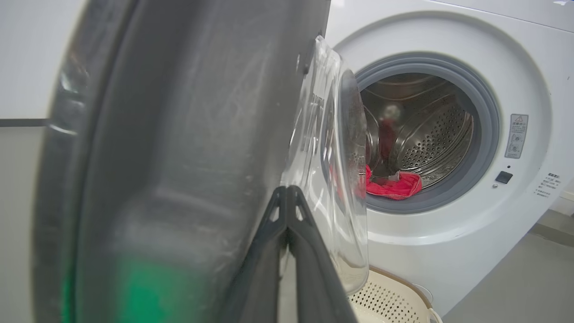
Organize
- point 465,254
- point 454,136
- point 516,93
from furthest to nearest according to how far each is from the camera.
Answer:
1. point 454,136
2. point 465,254
3. point 516,93

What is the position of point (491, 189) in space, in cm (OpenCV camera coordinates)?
(41.2, 3.2, 42.7)

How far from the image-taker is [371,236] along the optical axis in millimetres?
558

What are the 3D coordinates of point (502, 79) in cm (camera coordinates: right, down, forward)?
(36.1, -16.1, 34.9)

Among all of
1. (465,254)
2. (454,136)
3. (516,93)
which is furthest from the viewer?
(454,136)

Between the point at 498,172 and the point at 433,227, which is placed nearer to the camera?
the point at 498,172

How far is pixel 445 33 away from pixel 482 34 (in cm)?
5.4

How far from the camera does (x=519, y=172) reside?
39.6 centimetres

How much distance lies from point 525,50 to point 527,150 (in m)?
0.178

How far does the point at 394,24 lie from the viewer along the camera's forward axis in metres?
0.369

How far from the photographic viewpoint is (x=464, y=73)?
362 millimetres

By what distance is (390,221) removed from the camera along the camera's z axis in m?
0.536

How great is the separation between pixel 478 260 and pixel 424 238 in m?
0.121

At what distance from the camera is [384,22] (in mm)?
369

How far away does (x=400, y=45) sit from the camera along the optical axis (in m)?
0.382

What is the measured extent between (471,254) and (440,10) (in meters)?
0.498

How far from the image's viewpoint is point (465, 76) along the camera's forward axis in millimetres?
363

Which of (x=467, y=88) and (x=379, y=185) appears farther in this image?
(x=379, y=185)

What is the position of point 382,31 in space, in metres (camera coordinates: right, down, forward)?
(0.169, -0.255, 0.381)

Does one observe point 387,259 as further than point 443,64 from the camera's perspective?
Yes

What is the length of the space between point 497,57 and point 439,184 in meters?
0.267

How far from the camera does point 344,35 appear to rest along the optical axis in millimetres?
389

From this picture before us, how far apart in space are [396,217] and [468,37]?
0.382 meters
